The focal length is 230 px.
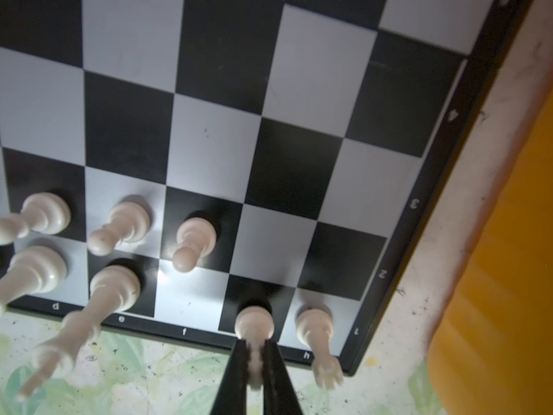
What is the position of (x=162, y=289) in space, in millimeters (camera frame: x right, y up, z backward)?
(-54, -36, -102)

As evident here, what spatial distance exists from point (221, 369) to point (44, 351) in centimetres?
10.3

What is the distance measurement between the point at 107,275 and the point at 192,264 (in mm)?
47

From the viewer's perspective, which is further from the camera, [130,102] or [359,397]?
[359,397]

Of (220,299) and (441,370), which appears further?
(441,370)

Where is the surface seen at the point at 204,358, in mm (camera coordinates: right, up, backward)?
(-46, -88, -138)

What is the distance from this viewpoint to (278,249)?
10.2 cm

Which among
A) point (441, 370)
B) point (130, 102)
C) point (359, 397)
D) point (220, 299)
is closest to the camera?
point (130, 102)

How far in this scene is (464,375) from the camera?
0.112 meters

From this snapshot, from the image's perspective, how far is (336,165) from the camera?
94 millimetres

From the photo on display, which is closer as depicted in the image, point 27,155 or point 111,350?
point 27,155

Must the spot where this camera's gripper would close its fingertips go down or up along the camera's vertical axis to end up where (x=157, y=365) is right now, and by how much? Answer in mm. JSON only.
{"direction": "down", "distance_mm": 39}

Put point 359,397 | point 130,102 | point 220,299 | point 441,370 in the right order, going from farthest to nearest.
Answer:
point 359,397
point 441,370
point 220,299
point 130,102

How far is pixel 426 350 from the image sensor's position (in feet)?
0.481

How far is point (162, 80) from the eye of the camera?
8.0 cm

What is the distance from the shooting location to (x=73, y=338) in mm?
68

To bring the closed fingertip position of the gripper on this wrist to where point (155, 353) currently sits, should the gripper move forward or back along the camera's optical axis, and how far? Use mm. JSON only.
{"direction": "forward", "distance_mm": 43}

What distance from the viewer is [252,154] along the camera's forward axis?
0.295 feet

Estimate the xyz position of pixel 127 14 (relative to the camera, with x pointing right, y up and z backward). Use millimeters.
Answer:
(-49, 59, -74)

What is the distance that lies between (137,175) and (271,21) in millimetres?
70

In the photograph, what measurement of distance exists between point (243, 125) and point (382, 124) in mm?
51

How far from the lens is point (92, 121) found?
8.1cm

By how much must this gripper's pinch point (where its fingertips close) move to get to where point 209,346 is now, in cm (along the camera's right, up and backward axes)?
(-2.5, -1.2, -2.3)

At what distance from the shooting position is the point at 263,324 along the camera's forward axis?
0.102 m

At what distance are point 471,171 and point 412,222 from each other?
0.041 meters

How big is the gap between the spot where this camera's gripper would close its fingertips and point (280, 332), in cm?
2.6
